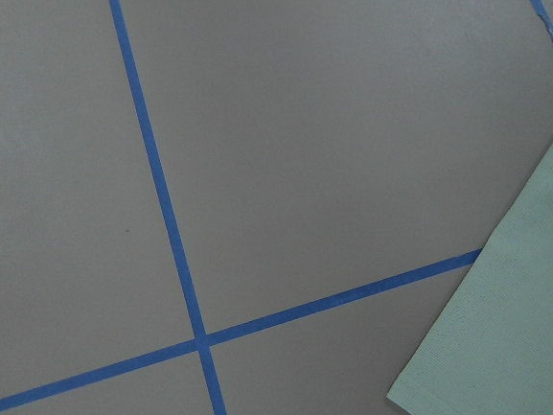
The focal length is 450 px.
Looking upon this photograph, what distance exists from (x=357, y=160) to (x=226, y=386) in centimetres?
22.9

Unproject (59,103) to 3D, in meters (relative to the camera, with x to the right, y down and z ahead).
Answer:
(-0.207, -0.099, 0.426)

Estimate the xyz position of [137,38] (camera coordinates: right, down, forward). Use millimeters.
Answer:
(-136, -166, 438)

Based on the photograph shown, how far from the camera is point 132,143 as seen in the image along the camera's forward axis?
41.7 centimetres

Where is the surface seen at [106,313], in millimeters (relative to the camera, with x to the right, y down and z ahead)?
(-147, 92, 387)

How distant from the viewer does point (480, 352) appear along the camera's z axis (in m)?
0.374

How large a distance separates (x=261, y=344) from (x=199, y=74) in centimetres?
25.7

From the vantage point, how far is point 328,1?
0.442 m

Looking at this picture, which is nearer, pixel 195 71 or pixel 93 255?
pixel 93 255

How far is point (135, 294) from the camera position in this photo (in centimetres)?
39.0

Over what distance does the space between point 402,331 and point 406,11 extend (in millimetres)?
304

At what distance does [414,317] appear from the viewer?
381 millimetres

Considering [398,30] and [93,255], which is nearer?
[93,255]

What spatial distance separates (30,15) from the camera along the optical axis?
0.446m

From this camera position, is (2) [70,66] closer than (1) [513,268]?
No

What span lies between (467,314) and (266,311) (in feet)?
0.561

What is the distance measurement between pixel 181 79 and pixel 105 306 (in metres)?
0.221

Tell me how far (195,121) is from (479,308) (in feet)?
0.996

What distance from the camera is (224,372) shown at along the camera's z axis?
1.233 feet

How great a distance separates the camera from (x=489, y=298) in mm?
382

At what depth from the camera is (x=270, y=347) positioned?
1.243ft
